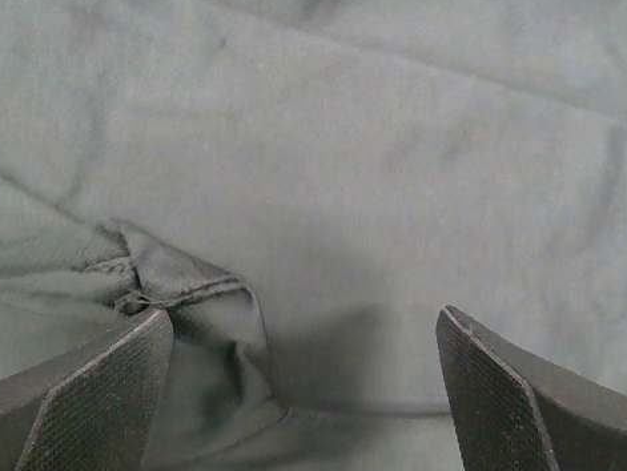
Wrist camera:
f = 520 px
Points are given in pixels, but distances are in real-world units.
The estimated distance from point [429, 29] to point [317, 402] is 13 cm.
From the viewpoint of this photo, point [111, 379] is 11 cm away.
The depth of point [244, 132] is 17 cm.
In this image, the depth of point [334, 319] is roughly 17 cm.
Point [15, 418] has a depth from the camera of 8 cm.
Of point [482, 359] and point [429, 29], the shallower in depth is point [482, 359].
